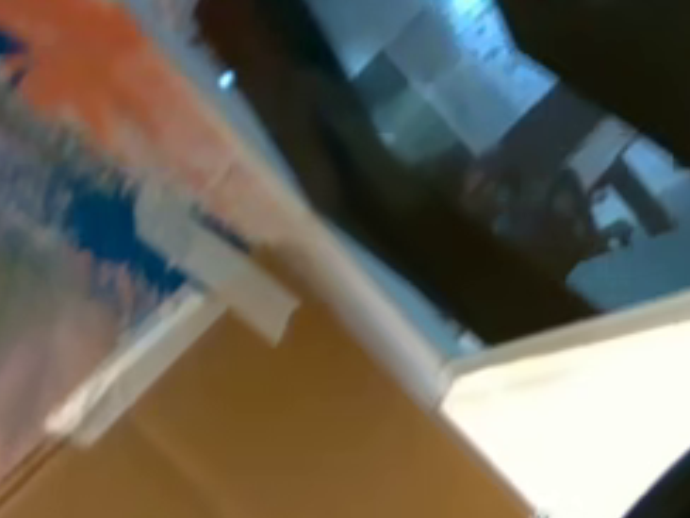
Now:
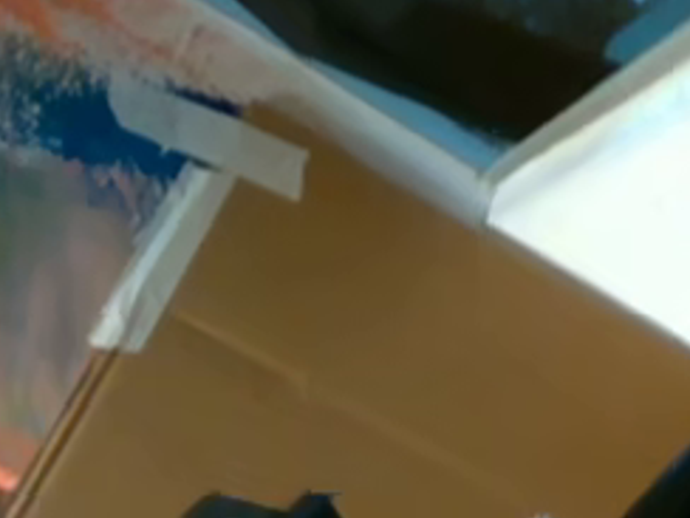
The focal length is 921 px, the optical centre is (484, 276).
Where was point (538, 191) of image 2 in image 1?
[497, 394]
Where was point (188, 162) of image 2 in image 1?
[187, 282]
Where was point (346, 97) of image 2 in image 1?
[345, 262]
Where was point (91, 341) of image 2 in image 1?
[47, 423]
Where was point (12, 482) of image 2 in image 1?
out of view
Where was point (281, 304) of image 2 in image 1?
[233, 434]
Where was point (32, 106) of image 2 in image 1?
[65, 194]
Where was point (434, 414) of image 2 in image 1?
out of view
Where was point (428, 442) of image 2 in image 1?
out of view
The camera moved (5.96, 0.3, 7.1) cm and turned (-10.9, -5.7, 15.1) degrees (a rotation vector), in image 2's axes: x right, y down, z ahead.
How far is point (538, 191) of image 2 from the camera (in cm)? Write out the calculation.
Same point in image 1: (497, 394)
Lens distortion: small
Without the rotation = (497, 394) rotated by (10.9, 5.7, -15.1) degrees = (595, 201)
Shift in x = 595 - 538 = 57 px
Pixels from centre = 595 - 484 = 111 px
Depth = (focal length × move right - pixels from centre × move ahead) / shift = (921 × 5.96 - 111 × 7.1) / 57 = (5489.16 - 788.1) / 57 = 4701.06 / 57 = 82.5 cm
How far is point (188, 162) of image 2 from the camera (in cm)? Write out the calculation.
Same point in image 1: (187, 282)
Lens distortion: small
Without the rotation = (187, 282) rotated by (10.9, 5.7, -15.1) degrees = (271, 174)
Shift in x = 271 - 188 = 83 px
Pixels from centre = 271 - 484 = -213 px
Depth = (focal length × move right - pixels from centre × move ahead) / shift = (921 × 5.96 - (-213) × 7.1) / 83 = (5489.16 - (-1512.3)) / 83 = 7001.46 / 83 = 84.4 cm
